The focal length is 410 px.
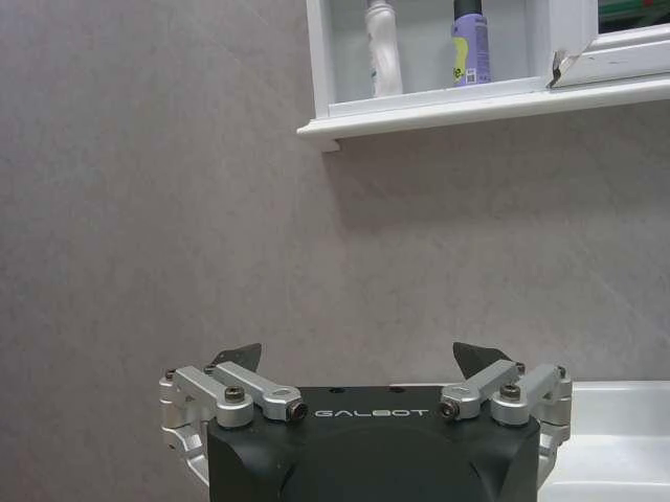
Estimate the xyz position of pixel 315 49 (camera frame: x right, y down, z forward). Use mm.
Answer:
(-26, -262, 514)

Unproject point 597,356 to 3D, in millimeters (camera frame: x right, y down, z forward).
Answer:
(373, 141, 583)

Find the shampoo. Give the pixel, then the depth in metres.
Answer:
[471,44], 0.504 metres

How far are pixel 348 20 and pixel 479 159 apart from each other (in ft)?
0.92

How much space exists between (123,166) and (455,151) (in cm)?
54.3

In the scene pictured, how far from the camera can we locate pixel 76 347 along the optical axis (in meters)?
0.75

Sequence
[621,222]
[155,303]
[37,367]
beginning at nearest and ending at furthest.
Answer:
[621,222] → [155,303] → [37,367]

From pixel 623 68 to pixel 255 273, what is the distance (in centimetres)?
54.7

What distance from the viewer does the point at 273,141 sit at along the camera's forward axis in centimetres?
63.8

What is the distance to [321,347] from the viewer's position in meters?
0.66

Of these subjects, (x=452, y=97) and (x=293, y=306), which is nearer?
(x=452, y=97)

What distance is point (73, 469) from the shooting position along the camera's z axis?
776 mm

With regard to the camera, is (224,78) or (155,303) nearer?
(224,78)

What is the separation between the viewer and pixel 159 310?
0.71 metres

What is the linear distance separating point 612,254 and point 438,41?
386mm

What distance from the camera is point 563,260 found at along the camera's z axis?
1.894 ft

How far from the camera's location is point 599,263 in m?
0.57

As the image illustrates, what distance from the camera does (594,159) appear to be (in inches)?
21.89

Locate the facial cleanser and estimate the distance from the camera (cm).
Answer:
[384,49], 52.0 cm
